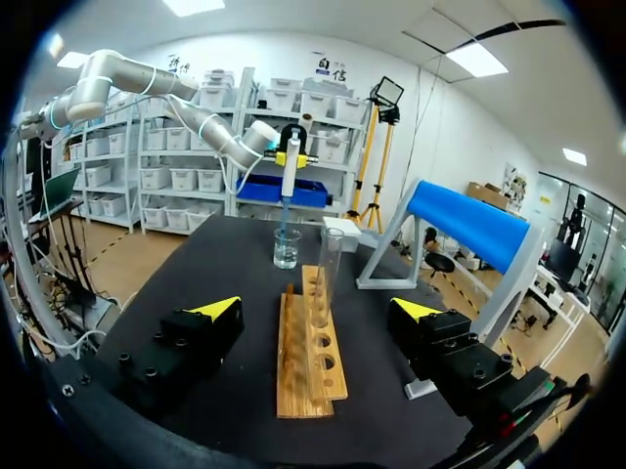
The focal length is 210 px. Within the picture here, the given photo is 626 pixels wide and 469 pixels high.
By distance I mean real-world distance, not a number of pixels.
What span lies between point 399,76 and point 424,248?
2.22m

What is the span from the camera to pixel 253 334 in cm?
29.1

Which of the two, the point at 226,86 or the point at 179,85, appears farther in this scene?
the point at 226,86

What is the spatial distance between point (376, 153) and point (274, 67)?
1.62 metres

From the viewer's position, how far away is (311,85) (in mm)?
1958

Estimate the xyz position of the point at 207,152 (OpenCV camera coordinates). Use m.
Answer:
(-1.015, -0.708, 1.635)

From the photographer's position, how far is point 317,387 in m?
0.15

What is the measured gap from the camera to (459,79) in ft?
5.80

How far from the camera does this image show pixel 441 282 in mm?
1974

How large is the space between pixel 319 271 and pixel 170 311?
29.4cm

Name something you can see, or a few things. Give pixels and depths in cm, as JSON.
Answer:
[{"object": "rack", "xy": [308, 346], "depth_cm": 20.0}]

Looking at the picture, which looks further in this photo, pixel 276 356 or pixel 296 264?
pixel 296 264

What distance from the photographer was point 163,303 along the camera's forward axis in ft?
0.95

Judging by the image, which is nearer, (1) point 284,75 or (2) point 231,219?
(2) point 231,219

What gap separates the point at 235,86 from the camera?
178.4 centimetres

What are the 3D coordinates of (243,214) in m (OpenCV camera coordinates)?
(-0.792, -0.156, 2.110)

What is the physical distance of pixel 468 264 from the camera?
89.92 inches

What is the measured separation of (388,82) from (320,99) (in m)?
0.64
